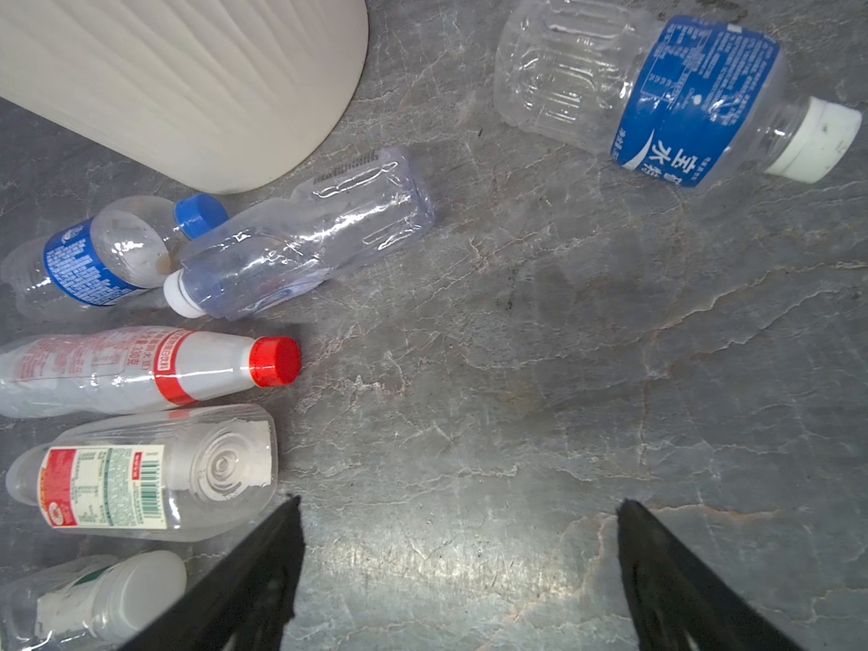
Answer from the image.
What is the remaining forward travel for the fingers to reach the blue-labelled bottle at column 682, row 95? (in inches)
4.7 inches
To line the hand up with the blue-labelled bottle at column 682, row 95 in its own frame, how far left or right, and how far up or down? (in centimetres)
10.0 centimetres to the right and 9.5 centimetres up
